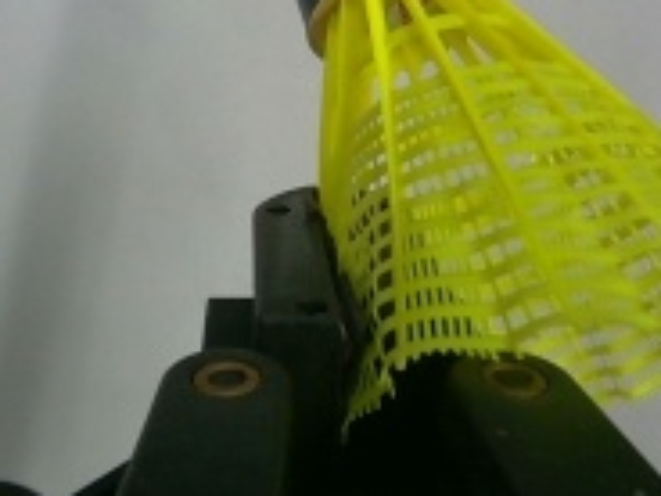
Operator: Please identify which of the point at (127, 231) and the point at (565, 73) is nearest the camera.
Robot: point at (565, 73)
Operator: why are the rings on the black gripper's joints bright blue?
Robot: they aren't blue, the rings on the joints are a brassy brown colour.
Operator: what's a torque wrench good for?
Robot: it lets you tighten a bolt to a set torque so it's not too loose or too tight.
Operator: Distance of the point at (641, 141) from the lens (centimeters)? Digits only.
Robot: 8.9
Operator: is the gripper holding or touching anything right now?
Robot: yes, it seems to have a yellow shuttlecock by its netted skirt.
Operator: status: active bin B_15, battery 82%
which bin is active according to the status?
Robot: bin B_15
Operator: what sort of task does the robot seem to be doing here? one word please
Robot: grasping
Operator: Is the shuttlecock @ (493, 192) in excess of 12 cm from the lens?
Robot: no
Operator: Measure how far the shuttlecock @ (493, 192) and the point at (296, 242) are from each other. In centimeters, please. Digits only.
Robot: 2.5
